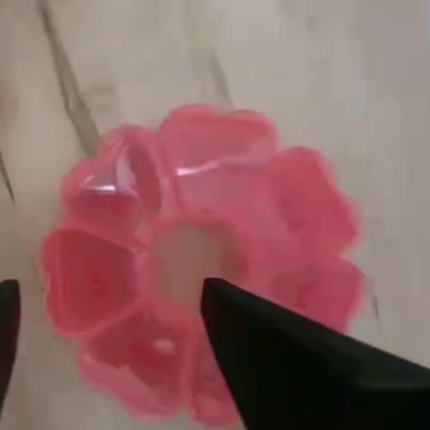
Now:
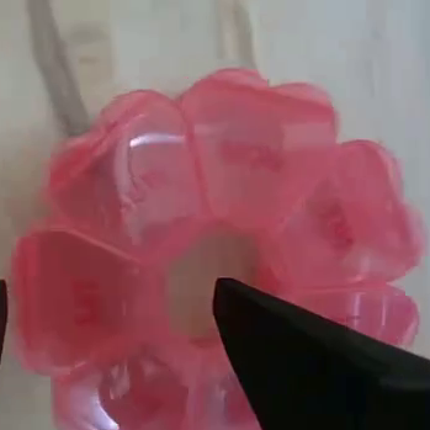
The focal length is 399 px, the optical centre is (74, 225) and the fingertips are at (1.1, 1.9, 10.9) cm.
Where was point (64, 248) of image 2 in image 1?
[78, 241]
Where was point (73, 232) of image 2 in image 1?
[83, 229]
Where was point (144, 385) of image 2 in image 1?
[145, 343]
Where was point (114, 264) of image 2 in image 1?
[116, 251]
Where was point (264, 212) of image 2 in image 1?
[227, 205]
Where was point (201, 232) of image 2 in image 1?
[179, 223]
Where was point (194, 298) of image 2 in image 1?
[179, 274]
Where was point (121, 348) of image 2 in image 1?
[125, 315]
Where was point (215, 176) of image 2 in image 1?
[185, 182]
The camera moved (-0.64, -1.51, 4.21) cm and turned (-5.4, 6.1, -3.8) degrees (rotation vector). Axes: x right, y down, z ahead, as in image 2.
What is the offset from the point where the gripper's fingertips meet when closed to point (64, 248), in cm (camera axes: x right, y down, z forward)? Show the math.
Same point in image 1: (78, 241)
Lens distortion: small
Corrected for the turn = (78, 241) rotated by (5.4, -6.1, 3.8) degrees = (36, 202)
Disparity in y = 202 - 248 = -46 px
Pixels from centre = 202 - 225 = -23 px
Depth = (focal length × move down - pixels from centre × move ahead) / disparity = (399 × (-1.51) - (-23) × 4.21) / (-46) = (-602.49 - (-96.83)) / (-46) = -505.66 / (-46) = 11.0 cm
Right of the camera = (x - centre x) × depth / focal length = (64 - 74) × 11.0 / 399 = -0.3 cm
Down from the camera = (y - centre y) × depth / focal length = (248 - 225) × 11.0 / 399 = 0.6 cm
Offset = (right, down, depth) - fingertips = (-0.3, 0.6, 11.0) - (1.1, 1.9, 10.9) = (-1.4, -1.3, 0.1) cm
Between the fingers? maybe
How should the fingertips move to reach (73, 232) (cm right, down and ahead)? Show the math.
Same point in image 1: (83, 229)
Lens distortion: small
Corrected for the turn = (83, 229) rotated by (5.4, -6.1, 3.8) degrees = (41, 190)
Disparity in y = 190 - 232 = -42 px
Pixels from centre = 190 - 225 = -35 px
Depth = (focal length × move down - pixels from centre × move ahead) / disparity = (399 × (-1.51) - (-35) × 4.21) / (-42) = (-602.49 - (-147.35)) / (-42) = -455.14 / (-42) = 10.8 cm
Right of the camera = (x - centre x) × depth / focal length = (73 - 74) × 10.8 / 399 = 0.0 cm
Down from the camera = (y - centre y) × depth / focal length = (232 - 225) × 10.8 / 399 = 0.2 cm
Offset = (right, down, depth) - fingertips = (0.0, 0.2, 10.8) - (1.1, 1.9, 10.9) = (-1.1, -1.7, -0.1) cm
Between the fingers? maybe
